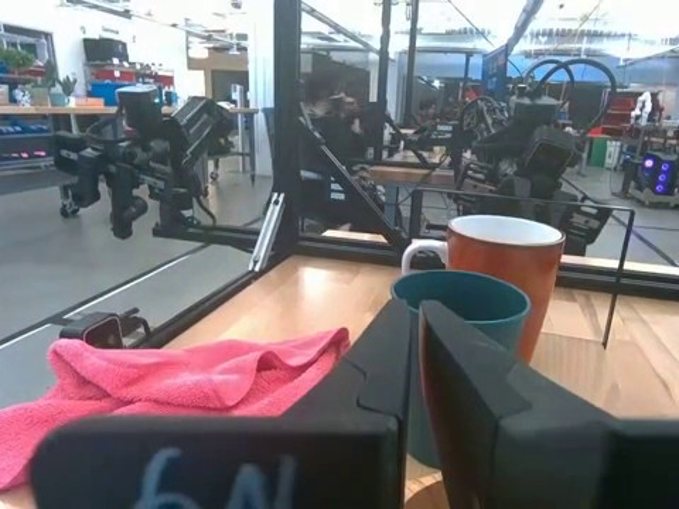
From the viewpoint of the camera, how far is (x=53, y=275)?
288.6 centimetres

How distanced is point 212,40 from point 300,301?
4.79 metres

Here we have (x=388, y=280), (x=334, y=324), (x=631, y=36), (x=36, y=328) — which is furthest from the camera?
(x=631, y=36)

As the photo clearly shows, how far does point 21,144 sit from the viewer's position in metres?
3.62

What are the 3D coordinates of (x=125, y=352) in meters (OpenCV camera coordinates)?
(-0.192, 0.088, 0.421)

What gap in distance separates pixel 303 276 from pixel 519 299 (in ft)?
1.58

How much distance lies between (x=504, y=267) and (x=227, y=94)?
15.976ft

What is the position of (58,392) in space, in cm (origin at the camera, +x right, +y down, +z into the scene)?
(-23.6, 11.6, 39.6)

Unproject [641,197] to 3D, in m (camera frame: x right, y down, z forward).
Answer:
(3.136, -0.594, 4.583)

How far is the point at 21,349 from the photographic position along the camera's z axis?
2.07m

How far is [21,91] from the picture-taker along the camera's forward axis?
3.15m

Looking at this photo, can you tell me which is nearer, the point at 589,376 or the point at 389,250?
the point at 589,376

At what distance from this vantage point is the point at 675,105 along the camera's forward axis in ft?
14.69

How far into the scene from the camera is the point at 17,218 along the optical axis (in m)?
4.11

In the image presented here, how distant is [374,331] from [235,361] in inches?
14.85

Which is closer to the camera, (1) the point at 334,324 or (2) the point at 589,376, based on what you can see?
(2) the point at 589,376

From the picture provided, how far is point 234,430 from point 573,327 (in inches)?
24.55

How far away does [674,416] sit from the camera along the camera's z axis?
0.40 m

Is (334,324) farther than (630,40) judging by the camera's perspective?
No

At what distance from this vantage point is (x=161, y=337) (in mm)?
522

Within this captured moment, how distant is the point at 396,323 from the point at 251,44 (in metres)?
5.14

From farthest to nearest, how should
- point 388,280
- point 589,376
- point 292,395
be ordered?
point 388,280 → point 589,376 → point 292,395

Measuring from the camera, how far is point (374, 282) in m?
0.71
